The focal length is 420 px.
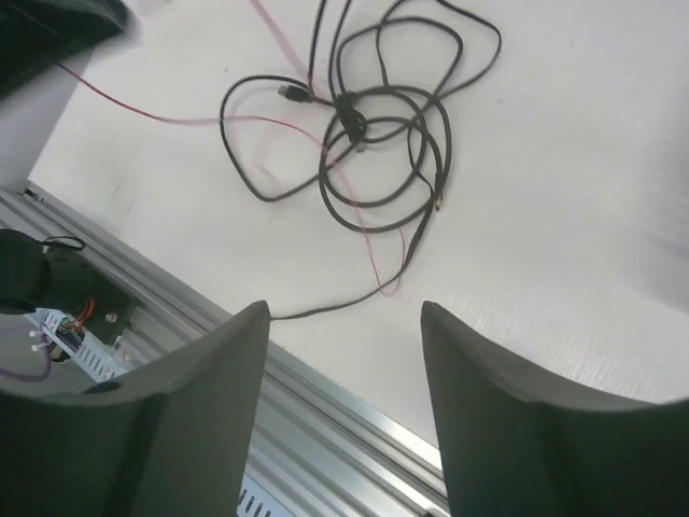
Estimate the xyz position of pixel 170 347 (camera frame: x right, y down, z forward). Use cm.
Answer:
(-21.0, 10.7, 49.7)

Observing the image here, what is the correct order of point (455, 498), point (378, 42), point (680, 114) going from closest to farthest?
point (455, 498) → point (680, 114) → point (378, 42)

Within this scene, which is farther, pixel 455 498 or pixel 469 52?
pixel 469 52

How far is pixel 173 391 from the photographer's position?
7.0cm

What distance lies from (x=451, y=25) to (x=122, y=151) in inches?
18.84

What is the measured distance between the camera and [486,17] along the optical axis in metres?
0.45

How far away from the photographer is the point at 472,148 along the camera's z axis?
419 mm

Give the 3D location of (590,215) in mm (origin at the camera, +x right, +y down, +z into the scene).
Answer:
(219, -37, 368)

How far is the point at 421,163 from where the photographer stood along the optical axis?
0.43m

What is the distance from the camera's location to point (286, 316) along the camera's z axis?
17.64 inches

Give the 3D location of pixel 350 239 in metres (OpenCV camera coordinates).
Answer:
(0.005, -0.020, 0.441)

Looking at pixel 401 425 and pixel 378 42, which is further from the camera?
pixel 378 42

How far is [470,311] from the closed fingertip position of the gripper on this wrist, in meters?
0.26

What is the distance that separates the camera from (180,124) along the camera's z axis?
57.3cm

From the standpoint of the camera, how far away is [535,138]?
0.40 metres

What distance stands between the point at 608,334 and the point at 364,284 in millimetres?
220

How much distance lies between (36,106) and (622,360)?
911 millimetres

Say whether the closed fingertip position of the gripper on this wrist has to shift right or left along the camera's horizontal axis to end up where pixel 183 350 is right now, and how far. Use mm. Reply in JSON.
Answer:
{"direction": "left", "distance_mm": 36}

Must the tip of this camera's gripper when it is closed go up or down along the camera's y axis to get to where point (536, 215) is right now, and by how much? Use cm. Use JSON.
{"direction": "up", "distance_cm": 5.6}

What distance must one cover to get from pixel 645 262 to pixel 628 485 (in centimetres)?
37.7

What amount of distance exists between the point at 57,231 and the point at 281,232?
0.39 meters

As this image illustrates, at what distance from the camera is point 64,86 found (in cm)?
71.9

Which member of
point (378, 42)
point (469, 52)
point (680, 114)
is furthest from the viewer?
point (378, 42)

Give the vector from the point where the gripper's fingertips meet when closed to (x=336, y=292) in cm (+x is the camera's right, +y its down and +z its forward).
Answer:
(-0.8, 1.8, 28.4)

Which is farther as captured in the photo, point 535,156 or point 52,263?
point 52,263

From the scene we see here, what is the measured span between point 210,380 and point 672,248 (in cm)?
39.8

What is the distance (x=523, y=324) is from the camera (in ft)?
1.21
